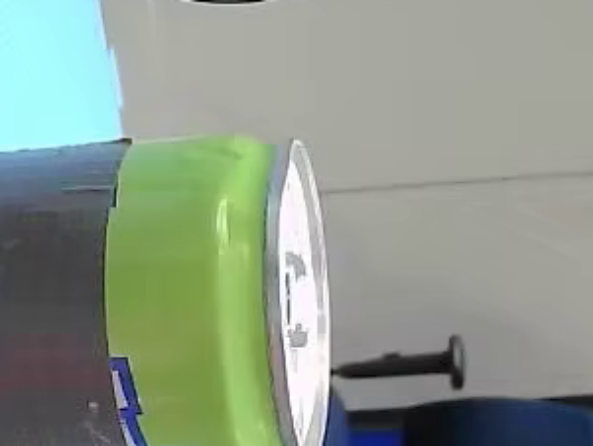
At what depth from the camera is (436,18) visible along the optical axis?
2.60 m

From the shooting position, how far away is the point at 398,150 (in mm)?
2650

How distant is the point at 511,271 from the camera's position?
2.66 meters

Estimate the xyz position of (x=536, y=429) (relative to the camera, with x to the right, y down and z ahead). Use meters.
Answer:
(0.466, 0.385, 2.452)

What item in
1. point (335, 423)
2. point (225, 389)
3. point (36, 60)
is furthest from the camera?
point (335, 423)

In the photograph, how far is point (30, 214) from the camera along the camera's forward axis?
0.21m

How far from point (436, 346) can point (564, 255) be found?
0.33m

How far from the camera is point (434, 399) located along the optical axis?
272.1cm

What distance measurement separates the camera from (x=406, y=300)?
2.70 meters

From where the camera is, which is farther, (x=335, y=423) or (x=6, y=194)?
(x=335, y=423)

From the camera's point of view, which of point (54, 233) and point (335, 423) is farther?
point (335, 423)

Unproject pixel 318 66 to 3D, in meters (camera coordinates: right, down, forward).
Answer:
(0.046, -0.311, 2.644)

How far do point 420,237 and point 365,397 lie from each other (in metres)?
0.35

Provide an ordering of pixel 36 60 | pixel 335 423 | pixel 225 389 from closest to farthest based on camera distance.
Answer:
1. pixel 225 389
2. pixel 36 60
3. pixel 335 423

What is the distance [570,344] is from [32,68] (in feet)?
7.47

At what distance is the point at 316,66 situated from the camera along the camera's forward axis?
104.12 inches

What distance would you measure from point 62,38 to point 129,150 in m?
0.36

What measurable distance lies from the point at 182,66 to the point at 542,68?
73.5cm

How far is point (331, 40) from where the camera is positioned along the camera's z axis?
103.65 inches

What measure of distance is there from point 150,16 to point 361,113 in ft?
1.54

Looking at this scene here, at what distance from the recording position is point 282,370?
19.9 cm

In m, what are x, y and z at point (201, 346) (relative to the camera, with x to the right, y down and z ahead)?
(-0.014, 0.018, 0.198)
